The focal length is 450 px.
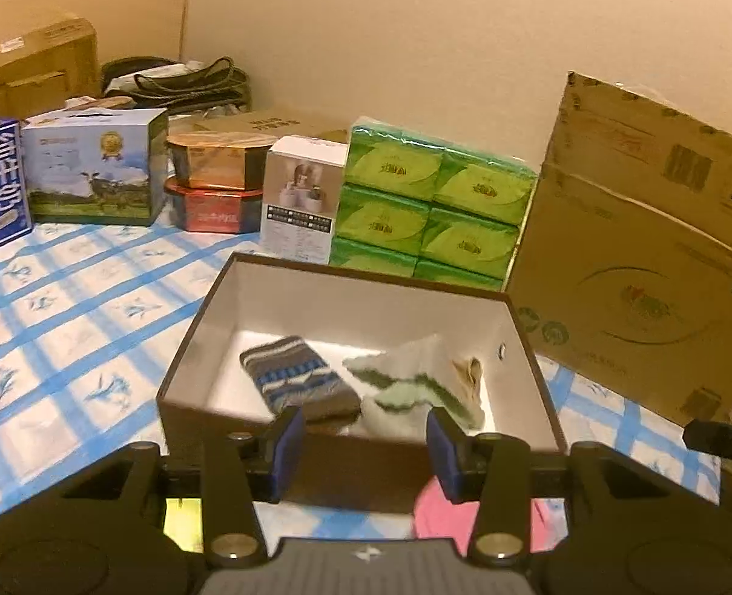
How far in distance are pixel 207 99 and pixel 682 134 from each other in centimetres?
128.7

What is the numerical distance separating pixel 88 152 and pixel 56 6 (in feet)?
3.133

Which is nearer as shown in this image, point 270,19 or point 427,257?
point 427,257

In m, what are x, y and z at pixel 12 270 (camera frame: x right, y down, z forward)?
(-0.592, -0.048, 0.586)

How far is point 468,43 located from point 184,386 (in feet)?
3.456

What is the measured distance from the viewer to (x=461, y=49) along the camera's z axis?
102.8 centimetres

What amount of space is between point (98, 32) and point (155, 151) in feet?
3.302

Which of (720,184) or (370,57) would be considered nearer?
(720,184)

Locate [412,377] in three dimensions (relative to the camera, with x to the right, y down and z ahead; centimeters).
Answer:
(5.0, 8.8, 49.1)

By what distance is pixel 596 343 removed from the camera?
1.912 ft

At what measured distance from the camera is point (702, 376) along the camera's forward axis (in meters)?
0.497

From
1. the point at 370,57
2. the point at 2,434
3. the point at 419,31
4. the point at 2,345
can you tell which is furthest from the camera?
the point at 370,57

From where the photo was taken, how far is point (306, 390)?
1.581ft

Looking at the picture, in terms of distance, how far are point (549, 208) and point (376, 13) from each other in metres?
0.905

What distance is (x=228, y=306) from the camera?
51.9 centimetres

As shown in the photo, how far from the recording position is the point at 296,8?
1.222m

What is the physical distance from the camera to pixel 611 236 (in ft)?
1.688

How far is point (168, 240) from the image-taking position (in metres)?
0.745

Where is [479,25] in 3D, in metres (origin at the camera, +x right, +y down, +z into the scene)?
(0.287, -0.692, 0.973)

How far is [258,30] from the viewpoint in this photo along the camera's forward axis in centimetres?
133.1

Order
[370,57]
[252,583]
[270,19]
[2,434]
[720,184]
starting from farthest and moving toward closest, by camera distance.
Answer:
[270,19] > [370,57] > [720,184] > [2,434] > [252,583]

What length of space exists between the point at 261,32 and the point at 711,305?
4.914ft

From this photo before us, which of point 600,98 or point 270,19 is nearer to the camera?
point 600,98
